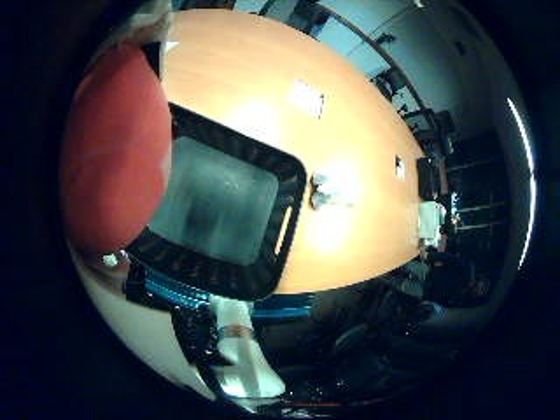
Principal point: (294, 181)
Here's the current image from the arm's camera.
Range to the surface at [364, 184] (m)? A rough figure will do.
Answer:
0.55 meters
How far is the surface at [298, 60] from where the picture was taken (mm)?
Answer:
524 millimeters
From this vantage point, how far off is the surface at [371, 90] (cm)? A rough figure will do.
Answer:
83 centimeters
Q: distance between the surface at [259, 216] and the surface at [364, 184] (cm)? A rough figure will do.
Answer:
47 centimeters
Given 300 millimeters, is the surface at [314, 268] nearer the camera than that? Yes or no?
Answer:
No
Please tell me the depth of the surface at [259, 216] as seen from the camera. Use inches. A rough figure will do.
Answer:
13 inches
